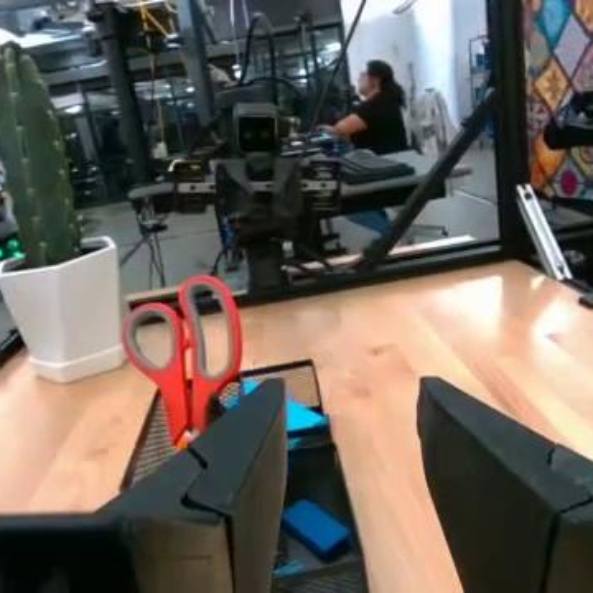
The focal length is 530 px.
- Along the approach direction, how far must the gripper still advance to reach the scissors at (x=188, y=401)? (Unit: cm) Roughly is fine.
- 19 centimeters
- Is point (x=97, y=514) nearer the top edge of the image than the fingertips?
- no
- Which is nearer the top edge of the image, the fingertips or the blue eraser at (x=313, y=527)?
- the fingertips
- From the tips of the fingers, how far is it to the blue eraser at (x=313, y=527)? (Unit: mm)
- 246 millimeters
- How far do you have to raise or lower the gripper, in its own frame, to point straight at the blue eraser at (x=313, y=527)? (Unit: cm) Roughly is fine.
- down: 19 centimeters
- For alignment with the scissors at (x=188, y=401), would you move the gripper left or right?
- left
